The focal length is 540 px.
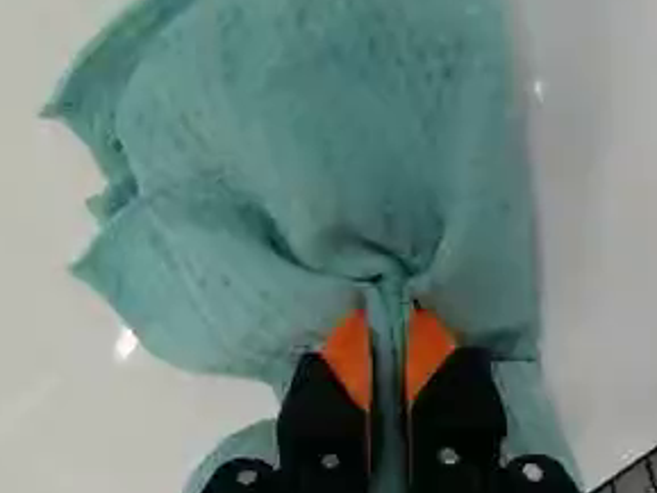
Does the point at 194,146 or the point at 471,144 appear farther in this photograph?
the point at 194,146

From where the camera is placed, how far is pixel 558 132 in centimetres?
16.4

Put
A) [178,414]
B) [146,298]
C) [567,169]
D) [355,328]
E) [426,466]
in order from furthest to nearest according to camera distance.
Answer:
1. [178,414]
2. [146,298]
3. [567,169]
4. [355,328]
5. [426,466]

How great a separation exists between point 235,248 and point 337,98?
0.184ft

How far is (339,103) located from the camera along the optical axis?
0.164 meters

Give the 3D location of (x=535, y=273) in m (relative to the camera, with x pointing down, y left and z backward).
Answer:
(0.010, -0.072, -0.184)

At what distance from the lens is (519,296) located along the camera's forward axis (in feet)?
0.534

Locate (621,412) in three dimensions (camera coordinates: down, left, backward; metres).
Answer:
(0.061, -0.107, -0.189)

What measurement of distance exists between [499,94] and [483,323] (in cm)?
6.8

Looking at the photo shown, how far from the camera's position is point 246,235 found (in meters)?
0.174

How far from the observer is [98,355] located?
0.998 ft

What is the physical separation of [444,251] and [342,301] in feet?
0.110

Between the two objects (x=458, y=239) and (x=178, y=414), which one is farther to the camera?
(x=178, y=414)

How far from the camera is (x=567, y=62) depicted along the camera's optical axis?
0.511 ft

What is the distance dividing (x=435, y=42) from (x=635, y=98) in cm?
6.1

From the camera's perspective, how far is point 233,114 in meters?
0.173

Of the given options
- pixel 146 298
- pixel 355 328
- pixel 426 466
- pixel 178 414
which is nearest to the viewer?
pixel 426 466

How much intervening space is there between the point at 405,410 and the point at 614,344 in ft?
0.310

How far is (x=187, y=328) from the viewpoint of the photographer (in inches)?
7.30

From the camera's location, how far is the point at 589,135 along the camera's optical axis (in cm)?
16.0

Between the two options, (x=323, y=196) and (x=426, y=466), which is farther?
(x=323, y=196)

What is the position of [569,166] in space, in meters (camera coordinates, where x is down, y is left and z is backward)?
(-0.025, -0.077, -0.166)
